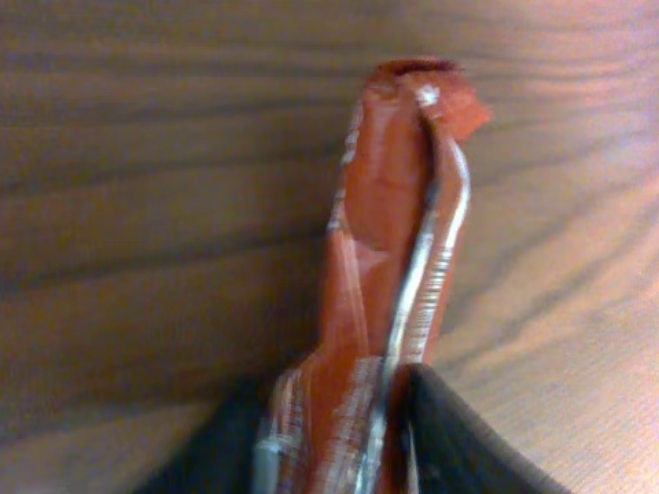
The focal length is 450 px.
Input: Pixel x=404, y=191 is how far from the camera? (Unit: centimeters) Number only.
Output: 8.4
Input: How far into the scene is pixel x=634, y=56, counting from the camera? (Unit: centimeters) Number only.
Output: 16.6
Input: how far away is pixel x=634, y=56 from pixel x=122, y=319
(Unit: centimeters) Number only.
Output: 19.3
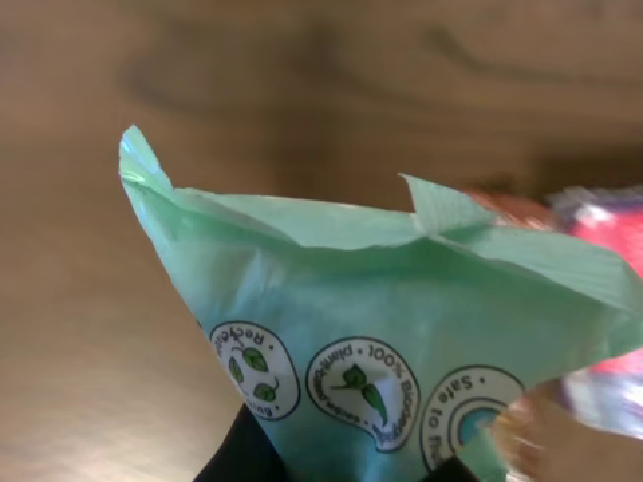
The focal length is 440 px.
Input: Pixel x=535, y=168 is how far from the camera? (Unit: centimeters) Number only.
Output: 26.8
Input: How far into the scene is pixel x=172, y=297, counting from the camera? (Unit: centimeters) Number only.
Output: 21.8
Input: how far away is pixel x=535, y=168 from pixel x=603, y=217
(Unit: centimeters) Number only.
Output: 5.9
